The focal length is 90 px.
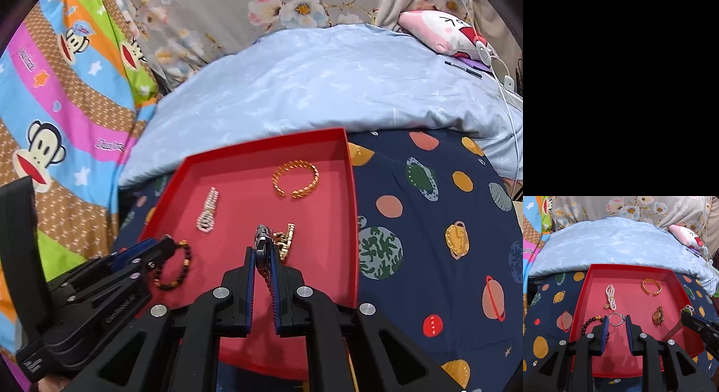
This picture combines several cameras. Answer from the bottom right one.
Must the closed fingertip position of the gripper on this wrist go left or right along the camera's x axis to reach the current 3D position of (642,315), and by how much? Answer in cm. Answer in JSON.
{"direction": "right", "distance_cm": 5.4}

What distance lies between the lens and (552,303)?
0.635 feet

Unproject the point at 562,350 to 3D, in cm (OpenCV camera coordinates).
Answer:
(-4.7, 4.6, 5.3)

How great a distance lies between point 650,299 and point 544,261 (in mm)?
391

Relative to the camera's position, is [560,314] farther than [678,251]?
No

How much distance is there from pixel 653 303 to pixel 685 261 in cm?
32.8

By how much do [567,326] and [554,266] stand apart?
0.203 metres

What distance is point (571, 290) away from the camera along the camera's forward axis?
228mm

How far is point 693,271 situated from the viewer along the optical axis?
32.1 cm

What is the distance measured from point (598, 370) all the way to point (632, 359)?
65 millimetres

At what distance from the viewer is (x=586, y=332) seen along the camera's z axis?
16.1 cm

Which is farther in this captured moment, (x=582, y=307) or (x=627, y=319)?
(x=582, y=307)

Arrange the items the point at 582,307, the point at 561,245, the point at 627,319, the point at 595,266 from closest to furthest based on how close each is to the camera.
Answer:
the point at 627,319 < the point at 582,307 < the point at 595,266 < the point at 561,245

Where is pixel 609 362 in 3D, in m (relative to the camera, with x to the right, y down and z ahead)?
(-0.018, 0.121, 0.132)

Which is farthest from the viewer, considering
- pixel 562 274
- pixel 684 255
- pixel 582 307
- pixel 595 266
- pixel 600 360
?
pixel 684 255

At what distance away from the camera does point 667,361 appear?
52 millimetres

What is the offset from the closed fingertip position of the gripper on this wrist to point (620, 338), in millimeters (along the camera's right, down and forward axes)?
(6, 50, 33)

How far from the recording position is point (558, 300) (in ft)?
0.663

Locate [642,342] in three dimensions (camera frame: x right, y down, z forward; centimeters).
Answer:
(1.9, 4.2, 7.1)

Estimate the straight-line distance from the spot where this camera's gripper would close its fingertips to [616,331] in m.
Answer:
0.056

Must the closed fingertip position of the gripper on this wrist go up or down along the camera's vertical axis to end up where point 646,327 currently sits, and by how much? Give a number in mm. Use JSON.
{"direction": "down", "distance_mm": 36}

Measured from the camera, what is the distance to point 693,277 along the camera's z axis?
33.2cm

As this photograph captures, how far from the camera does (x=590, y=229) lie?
531mm

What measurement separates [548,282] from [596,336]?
0.288 metres

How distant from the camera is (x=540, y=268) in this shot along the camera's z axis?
0.224m

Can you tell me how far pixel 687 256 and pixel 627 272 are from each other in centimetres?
46.8

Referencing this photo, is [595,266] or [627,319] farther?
[595,266]
